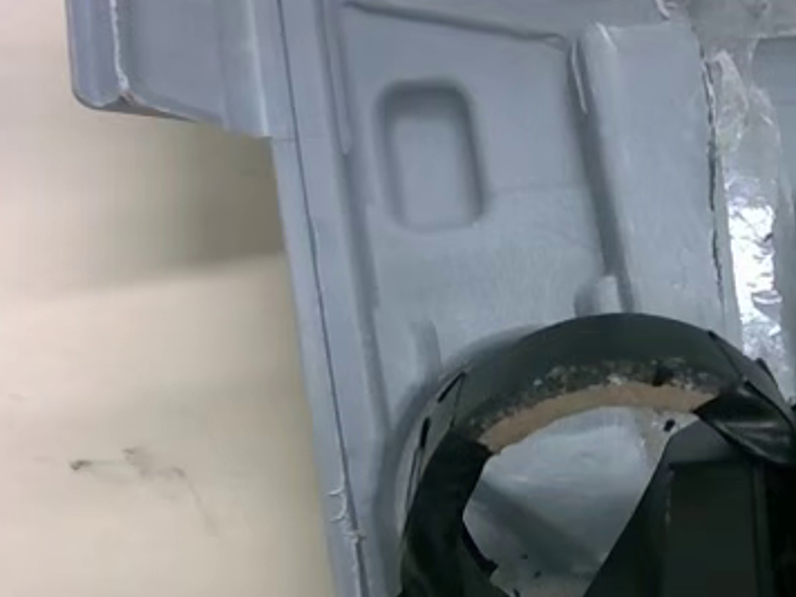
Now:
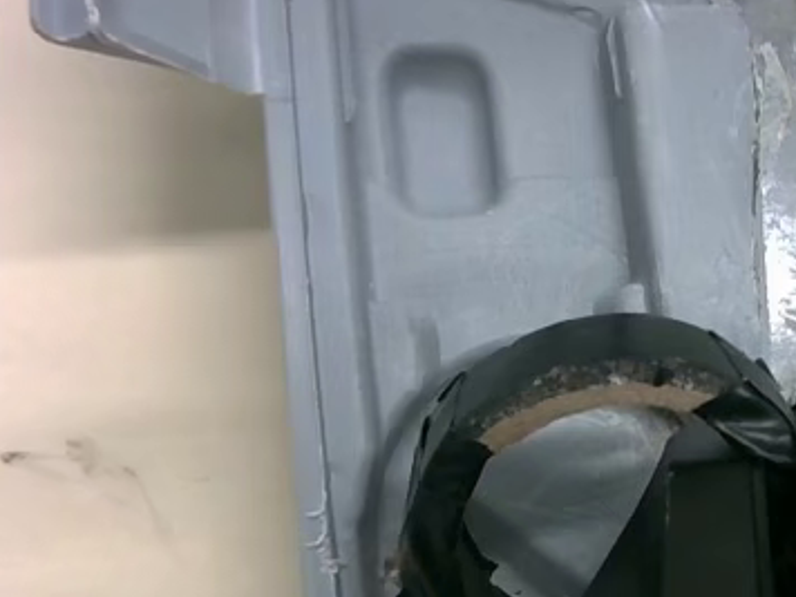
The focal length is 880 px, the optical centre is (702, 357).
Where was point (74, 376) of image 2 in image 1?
[127, 391]
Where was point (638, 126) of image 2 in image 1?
[603, 137]
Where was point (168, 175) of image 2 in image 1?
[196, 211]
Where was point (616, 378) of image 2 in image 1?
moved
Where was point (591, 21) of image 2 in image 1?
[558, 45]
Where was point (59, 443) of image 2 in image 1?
[117, 451]
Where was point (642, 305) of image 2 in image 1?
[616, 295]
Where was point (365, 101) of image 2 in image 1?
[360, 134]
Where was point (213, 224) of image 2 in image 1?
[237, 251]
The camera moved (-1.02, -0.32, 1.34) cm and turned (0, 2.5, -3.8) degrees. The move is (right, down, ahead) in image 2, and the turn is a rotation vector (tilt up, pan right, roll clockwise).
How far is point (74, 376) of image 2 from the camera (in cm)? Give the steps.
In image 1: (127, 391)
Lens distortion: small
Without the rotation = (127, 391) rotated by (0, -2.5, 3.8) degrees = (70, 351)
Disparity in y = 351 - 376 = -25 px
Pixels from centre = 351 - 357 = -6 px
Depth = (focal length * move down - pixels from centre * move ahead) / disparity = (880 * (-0.32) - (-6) * 1.34) / (-25) = (-281.6 - (-8.04)) / (-25) = -273.56 / (-25) = 10.9 cm
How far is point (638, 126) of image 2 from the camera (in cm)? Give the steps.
In image 1: (603, 137)
Lens distortion: small
Without the rotation = (603, 137) rotated by (0, -2.5, 3.8) degrees = (579, 128)
Disparity in x = 579 - 638 = -59 px
Pixels from centre = 579 - 702 = -123 px
Depth = (focal length * move right - pixels from centre * move ahead) / disparity = (880 * (-1.02) - (-123) * 1.34) / (-59) = (-897.6 - (-164.82)) / (-59) = -732.78 / (-59) = 12.4 cm
